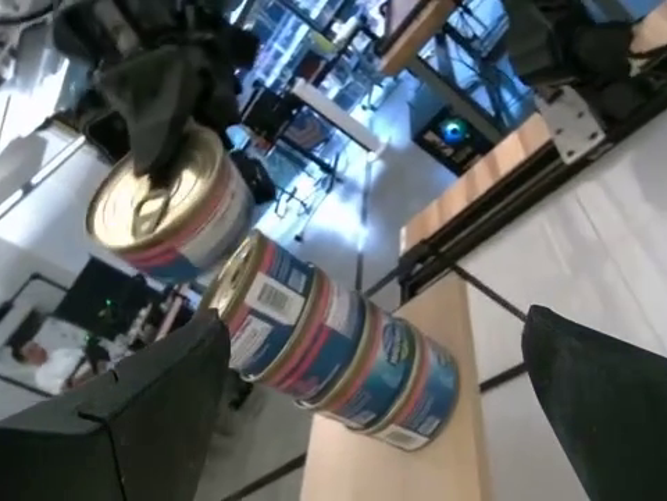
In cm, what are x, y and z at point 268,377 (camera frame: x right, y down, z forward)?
(-3.8, 7.4, 26.2)

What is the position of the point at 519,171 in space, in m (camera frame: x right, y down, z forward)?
(0.250, -0.106, 0.605)

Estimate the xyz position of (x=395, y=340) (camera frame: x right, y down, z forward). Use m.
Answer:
(0.039, 0.057, 0.287)

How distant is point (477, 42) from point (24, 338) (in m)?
3.533

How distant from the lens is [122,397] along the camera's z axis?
0.064 meters

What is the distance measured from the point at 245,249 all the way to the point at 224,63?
0.154m

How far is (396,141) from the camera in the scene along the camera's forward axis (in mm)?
3521

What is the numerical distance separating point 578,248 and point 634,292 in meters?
0.088

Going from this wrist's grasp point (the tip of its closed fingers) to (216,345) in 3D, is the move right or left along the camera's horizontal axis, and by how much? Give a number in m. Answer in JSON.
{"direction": "left", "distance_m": 0.035}

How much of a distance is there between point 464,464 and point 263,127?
12.826ft

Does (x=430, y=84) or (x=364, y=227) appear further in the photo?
(x=364, y=227)

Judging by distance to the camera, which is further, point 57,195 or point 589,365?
point 57,195

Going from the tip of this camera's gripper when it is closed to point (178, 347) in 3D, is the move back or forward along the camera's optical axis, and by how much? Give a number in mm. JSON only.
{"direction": "back", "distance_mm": 26}

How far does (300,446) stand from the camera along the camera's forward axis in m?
2.343

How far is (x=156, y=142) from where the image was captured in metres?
0.254

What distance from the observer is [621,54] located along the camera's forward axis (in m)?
0.452

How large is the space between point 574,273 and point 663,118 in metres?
0.189

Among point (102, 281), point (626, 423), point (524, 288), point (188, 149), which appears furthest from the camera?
point (102, 281)

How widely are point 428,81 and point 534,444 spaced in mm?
1631

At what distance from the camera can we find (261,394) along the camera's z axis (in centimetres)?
320.4

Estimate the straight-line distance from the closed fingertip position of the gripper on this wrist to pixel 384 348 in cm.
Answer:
17.5

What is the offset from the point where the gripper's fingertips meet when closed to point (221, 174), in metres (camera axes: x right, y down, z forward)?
(-0.068, -0.059, 0.124)

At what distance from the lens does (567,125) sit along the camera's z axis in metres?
0.561

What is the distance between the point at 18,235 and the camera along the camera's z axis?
348.2cm

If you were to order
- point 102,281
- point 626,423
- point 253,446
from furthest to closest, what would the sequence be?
point 102,281 > point 253,446 > point 626,423

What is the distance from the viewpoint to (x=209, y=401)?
9.1 cm

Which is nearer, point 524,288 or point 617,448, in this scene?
point 617,448
